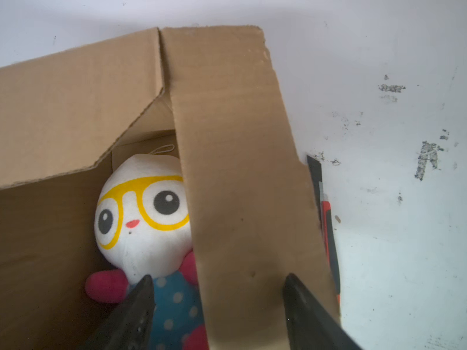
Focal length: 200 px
Query: Please estimate how far the plush doll near (141, 212) lies ahead of the gripper tips along its pointing axis. Tell me briefly.
Result: 0.07 m or so.
Query: For alignment with the plush doll near (141, 212), what lateral step should the arm take? Tell me briefly.
Result: Maybe 0.06 m to the left.
